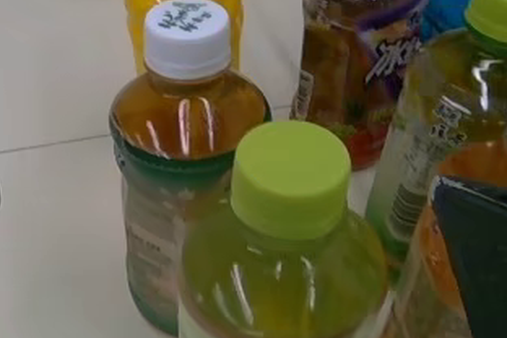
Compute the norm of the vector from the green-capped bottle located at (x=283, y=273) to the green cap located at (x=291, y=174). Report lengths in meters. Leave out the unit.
0.029
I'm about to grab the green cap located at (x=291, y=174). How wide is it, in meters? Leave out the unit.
0.030
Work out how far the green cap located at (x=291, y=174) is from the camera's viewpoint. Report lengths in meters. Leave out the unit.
0.169
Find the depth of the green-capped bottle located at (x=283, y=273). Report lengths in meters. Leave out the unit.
0.178
